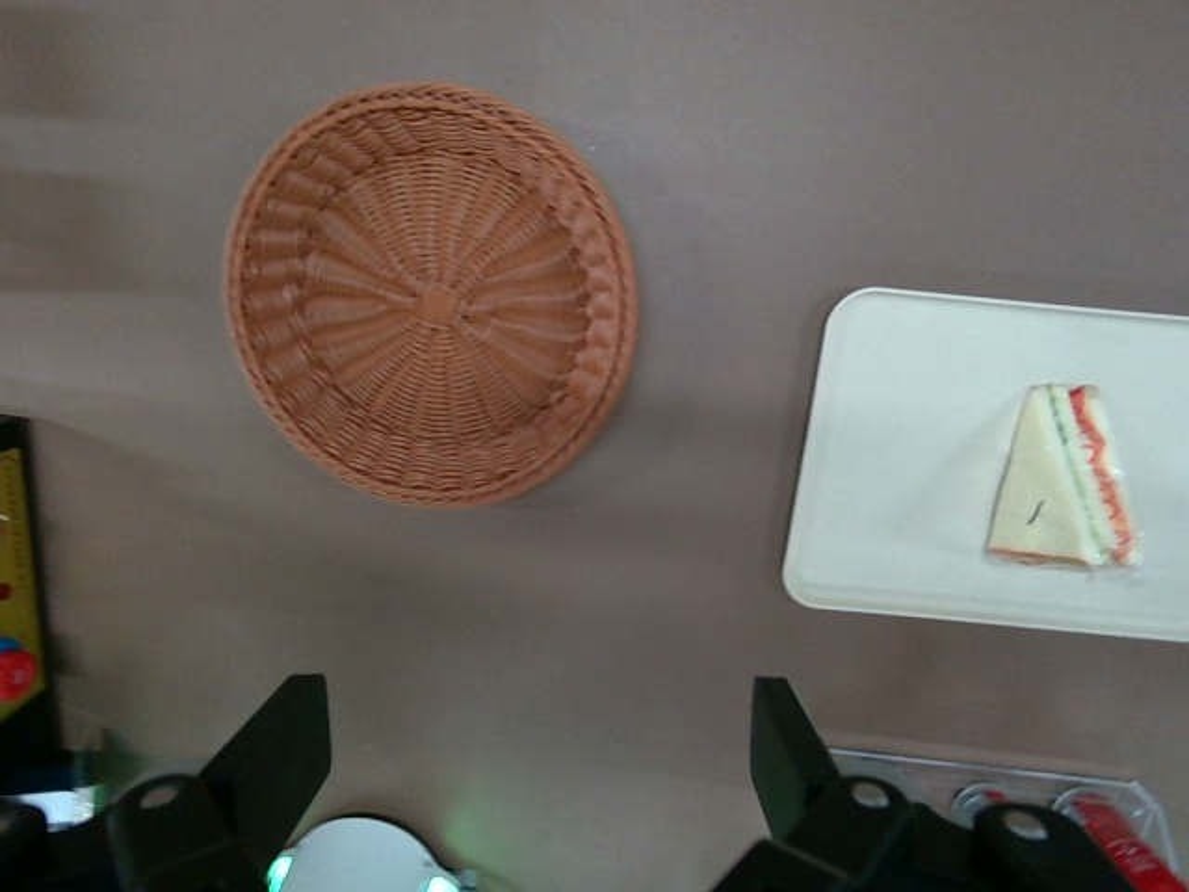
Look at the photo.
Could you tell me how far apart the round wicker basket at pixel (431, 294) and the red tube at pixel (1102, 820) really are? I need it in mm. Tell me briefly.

Roughly 724 millimetres.

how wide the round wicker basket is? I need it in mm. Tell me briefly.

Roughly 289 millimetres.

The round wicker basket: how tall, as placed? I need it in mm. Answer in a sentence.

It's 60 millimetres tall.

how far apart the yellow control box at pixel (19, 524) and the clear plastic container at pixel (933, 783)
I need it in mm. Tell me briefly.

Close to 835 millimetres.

